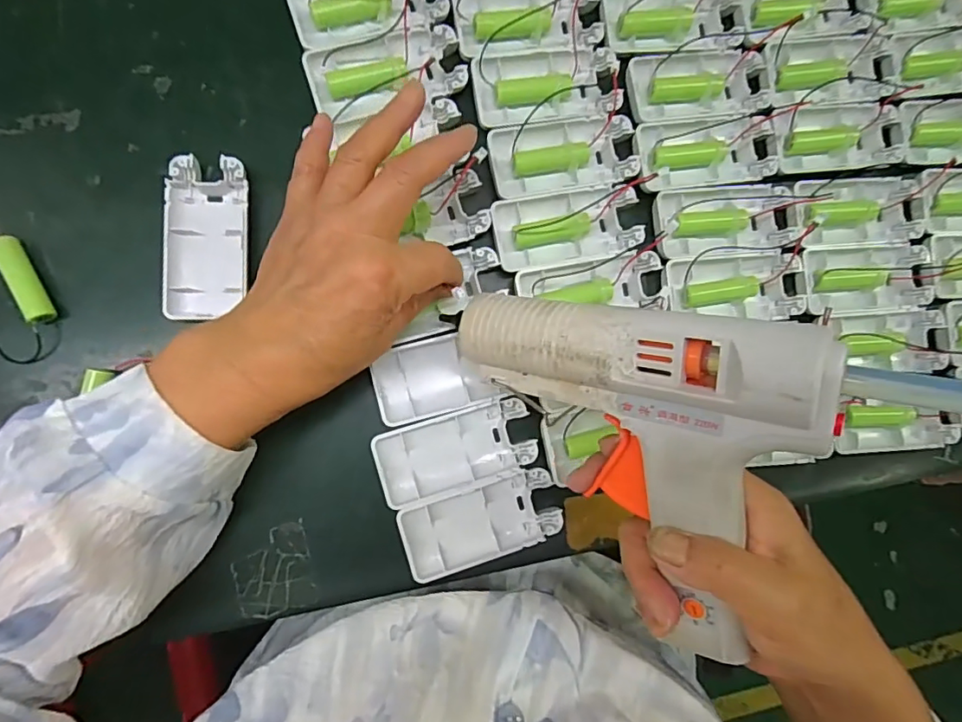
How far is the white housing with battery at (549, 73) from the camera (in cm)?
33.7
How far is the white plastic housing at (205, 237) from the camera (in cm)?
30.8
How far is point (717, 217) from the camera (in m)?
0.336
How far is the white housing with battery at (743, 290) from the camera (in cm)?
34.6
